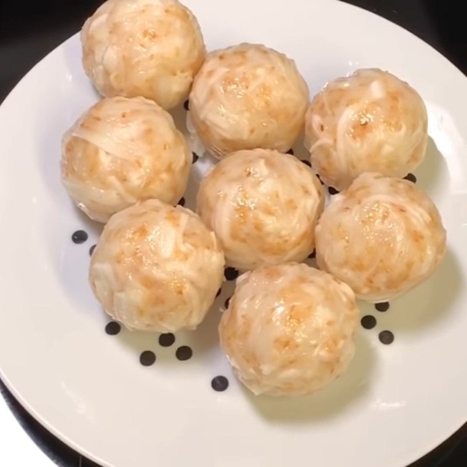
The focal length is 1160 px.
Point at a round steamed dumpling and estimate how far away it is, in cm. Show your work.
Position in the image: (289, 329)
Endpoints: (229, 361), (354, 296)
Size in the image = sqrt((354 - 229)^2 + (361 - 296)^2) = 141 px
Actual size ≈ 5.0 cm
Depth = focal length * actual size / size in the image = 1160 * 5.0 / 141 = 41.1 cm
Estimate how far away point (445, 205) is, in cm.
46.9
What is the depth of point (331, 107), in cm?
44.9
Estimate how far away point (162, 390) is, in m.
0.433
